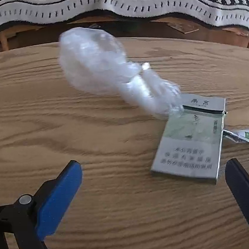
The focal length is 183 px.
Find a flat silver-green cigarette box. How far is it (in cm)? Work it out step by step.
Location: (190, 143)
Edges: (164, 130), (221, 141)
Apparent size = √((221 − 164)² + (141 − 130)²) = 58 px
Actual size ≈ 5.5 cm
Depth = focal length × actual size / apparent size = 183 × 5.5 / 58 = 17.4 cm
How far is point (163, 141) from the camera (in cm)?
16.5
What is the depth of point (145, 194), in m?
0.14
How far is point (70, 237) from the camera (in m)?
0.11
